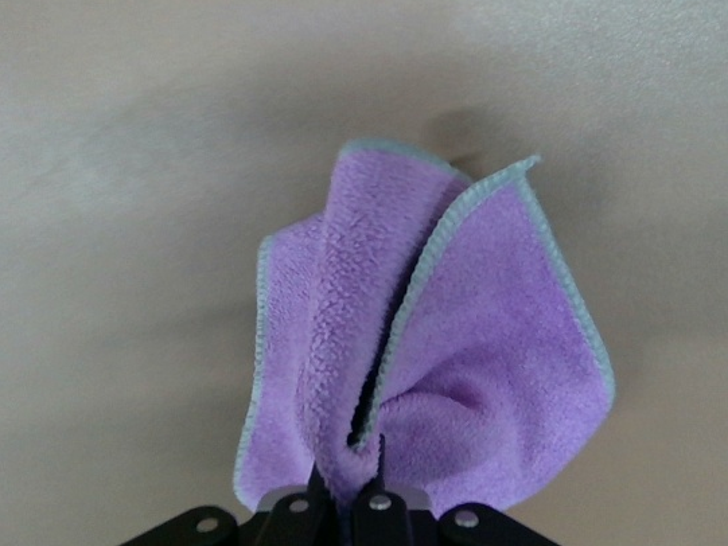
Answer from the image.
Give a pixel on a purple towel, and its distance along the optical axis in centimeters.
column 425, row 350, 15.8 cm
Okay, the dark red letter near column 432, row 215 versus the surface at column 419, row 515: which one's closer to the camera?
not in this picture
